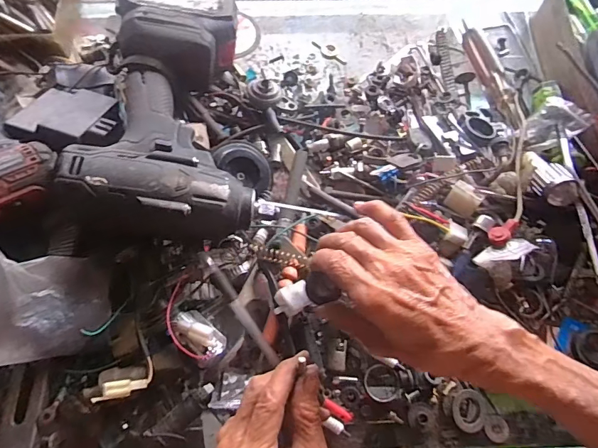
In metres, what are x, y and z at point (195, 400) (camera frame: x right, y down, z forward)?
(-0.081, 0.139, 0.326)

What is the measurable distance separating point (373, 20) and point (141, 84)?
0.30m

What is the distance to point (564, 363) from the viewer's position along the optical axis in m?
0.29

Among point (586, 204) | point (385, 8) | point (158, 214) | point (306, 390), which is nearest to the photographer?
point (306, 390)

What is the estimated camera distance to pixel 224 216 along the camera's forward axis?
339 mm

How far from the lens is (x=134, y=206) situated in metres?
0.32

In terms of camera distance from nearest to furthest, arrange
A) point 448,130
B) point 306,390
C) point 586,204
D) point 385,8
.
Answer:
point 306,390 < point 586,204 < point 448,130 < point 385,8

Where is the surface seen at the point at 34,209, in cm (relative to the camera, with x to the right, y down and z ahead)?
(-22.4, -1.3, 34.9)

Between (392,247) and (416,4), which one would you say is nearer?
(392,247)

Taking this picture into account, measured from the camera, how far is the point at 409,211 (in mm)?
393

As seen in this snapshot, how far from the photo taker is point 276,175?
432 mm

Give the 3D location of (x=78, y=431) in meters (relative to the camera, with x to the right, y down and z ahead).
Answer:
(-0.180, 0.170, 0.337)

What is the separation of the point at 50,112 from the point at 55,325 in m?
0.19

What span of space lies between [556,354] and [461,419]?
0.340 ft

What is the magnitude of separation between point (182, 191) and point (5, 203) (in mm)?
146

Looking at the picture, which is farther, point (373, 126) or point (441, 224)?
point (373, 126)

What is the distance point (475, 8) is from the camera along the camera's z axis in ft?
1.74

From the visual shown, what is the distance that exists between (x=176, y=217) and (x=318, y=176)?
0.539 feet

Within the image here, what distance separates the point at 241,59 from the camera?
19.28 inches

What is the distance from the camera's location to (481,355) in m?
0.27

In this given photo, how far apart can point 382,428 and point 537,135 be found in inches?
12.57

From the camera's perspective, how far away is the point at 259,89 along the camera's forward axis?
0.43 metres

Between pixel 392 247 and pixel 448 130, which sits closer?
pixel 392 247
